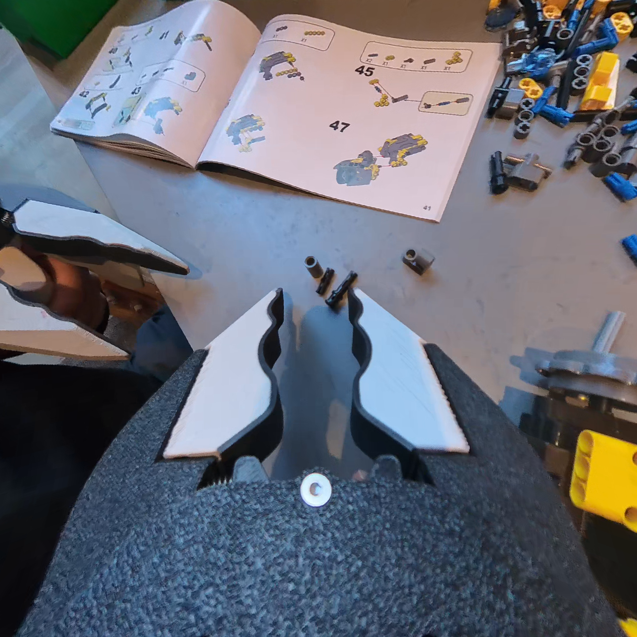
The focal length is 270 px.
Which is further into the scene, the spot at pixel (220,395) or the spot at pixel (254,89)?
The spot at pixel (254,89).
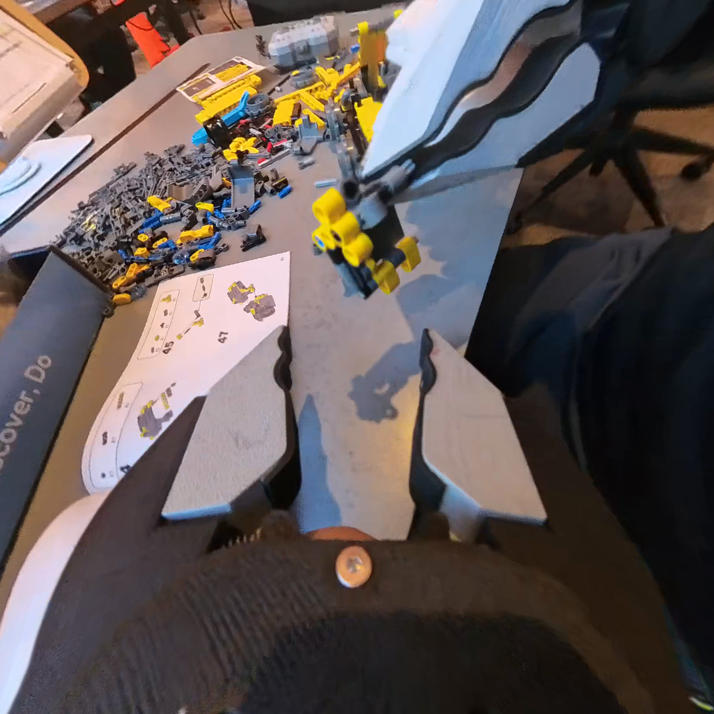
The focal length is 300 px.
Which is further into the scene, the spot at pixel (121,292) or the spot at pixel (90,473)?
The spot at pixel (121,292).
